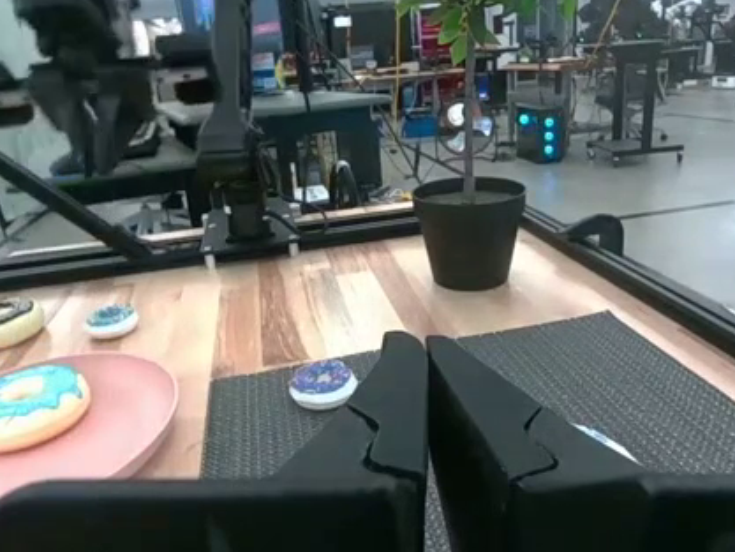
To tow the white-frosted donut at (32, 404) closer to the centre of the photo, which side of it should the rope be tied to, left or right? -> right
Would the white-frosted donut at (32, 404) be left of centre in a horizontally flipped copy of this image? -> no
